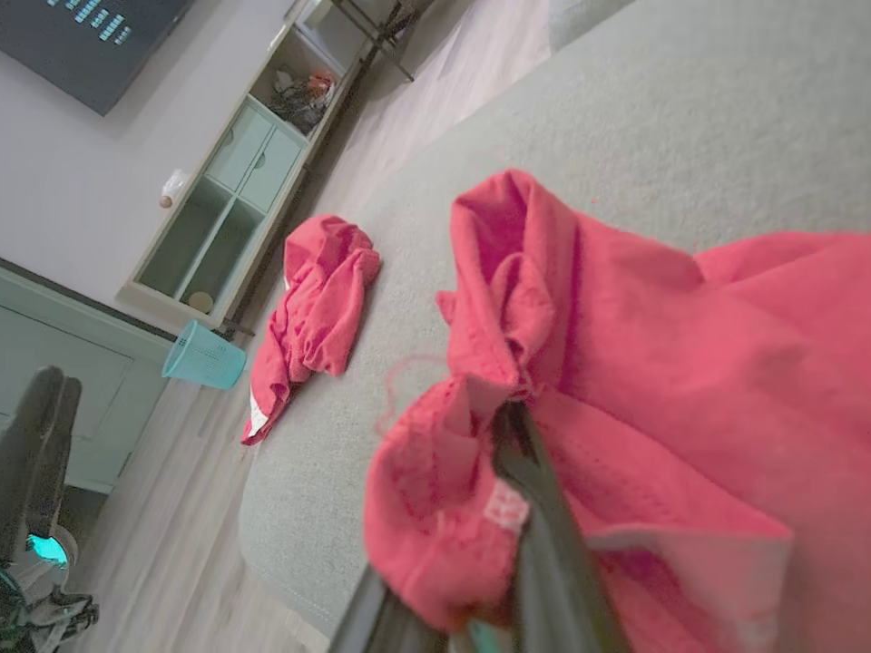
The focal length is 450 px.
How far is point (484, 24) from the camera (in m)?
1.70
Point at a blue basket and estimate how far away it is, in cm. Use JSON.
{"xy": [207, 361], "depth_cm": 181.4}
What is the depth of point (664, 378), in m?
0.11
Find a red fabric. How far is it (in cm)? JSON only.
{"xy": [787, 388], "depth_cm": 10.6}
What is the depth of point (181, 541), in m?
1.55
